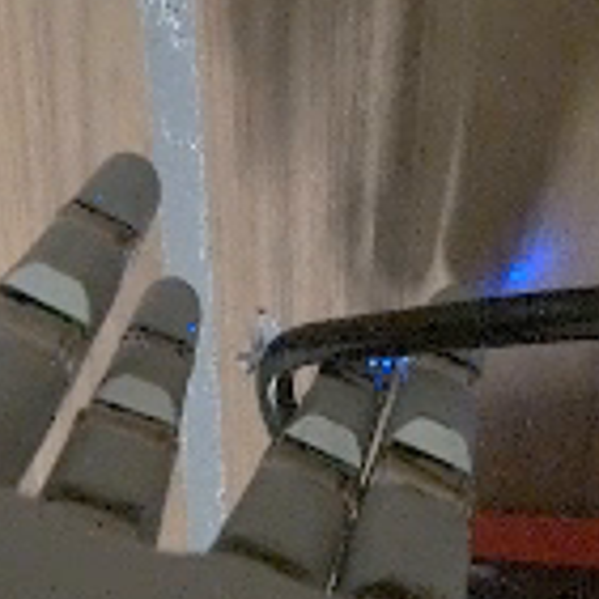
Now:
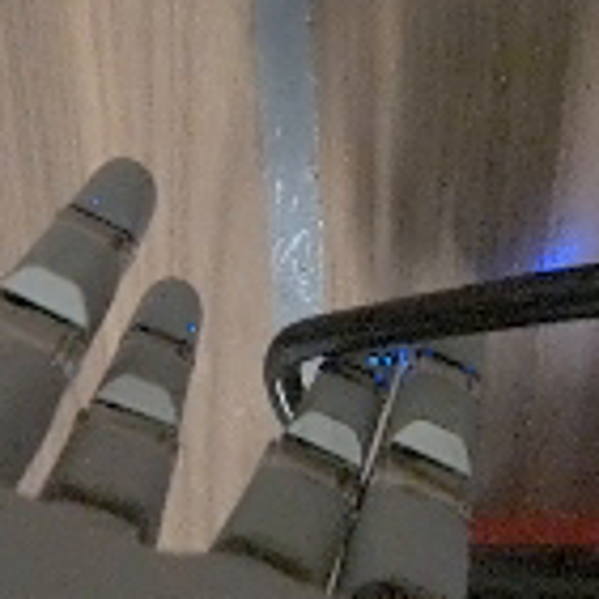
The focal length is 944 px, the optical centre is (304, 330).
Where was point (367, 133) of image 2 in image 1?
out of view
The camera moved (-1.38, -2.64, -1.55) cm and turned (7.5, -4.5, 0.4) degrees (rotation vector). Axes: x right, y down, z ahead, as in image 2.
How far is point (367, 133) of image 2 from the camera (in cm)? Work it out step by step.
In image 1: out of view, so can't triangulate
Estimated depth ≈ 22.6 cm
